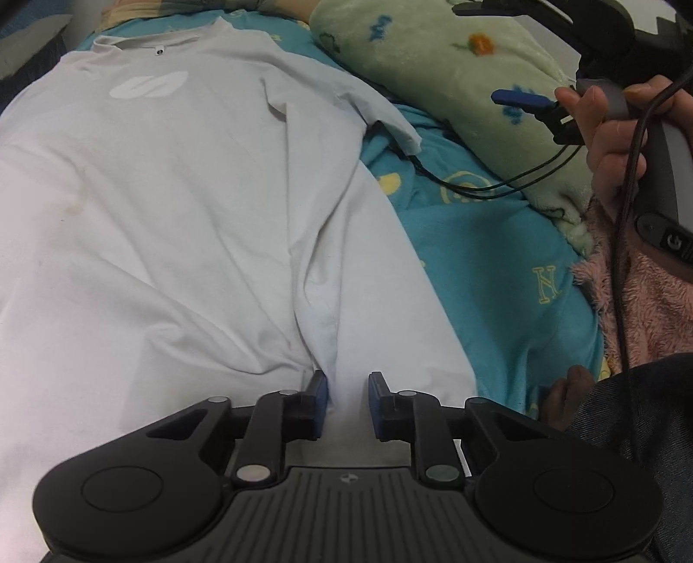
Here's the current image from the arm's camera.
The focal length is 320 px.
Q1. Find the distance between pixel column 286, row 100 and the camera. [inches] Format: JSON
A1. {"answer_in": 11.3}

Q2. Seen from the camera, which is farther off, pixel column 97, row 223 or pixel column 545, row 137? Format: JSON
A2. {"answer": "pixel column 545, row 137"}

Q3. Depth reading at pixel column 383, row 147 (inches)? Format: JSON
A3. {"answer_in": 13.2}

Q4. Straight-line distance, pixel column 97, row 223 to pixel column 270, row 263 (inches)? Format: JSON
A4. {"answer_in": 5.2}

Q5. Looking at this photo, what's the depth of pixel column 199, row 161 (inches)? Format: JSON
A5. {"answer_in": 8.4}

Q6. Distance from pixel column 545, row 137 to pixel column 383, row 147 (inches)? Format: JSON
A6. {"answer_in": 8.7}

